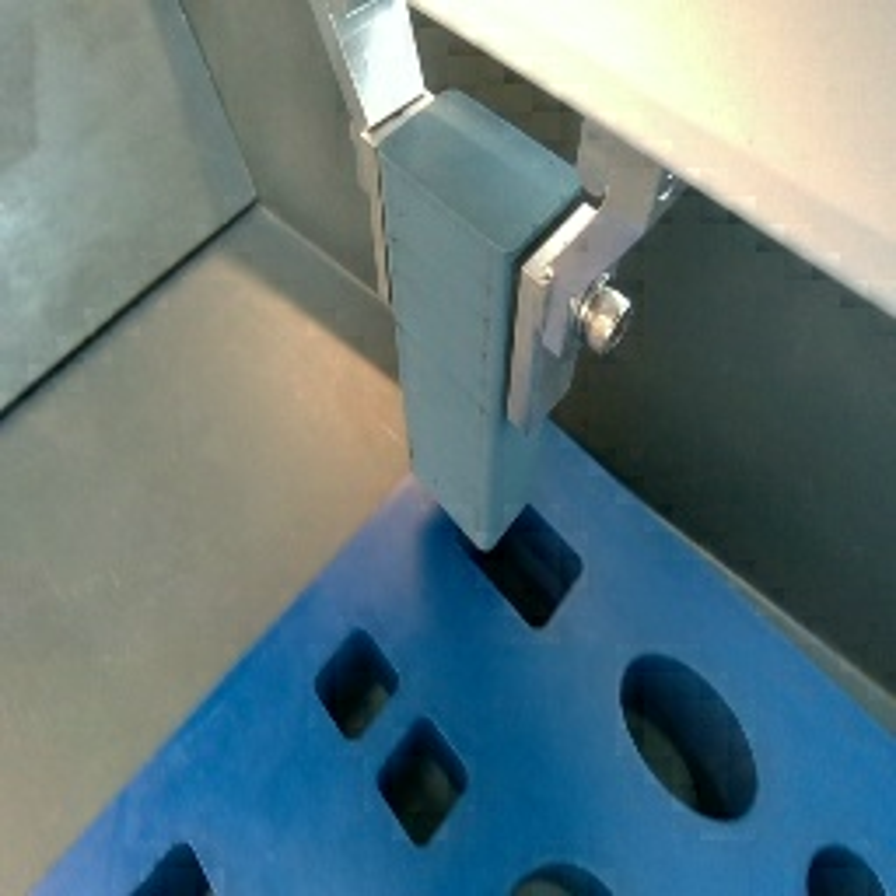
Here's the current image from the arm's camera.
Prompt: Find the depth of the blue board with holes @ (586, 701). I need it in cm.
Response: Approximately 18.0 centimeters.

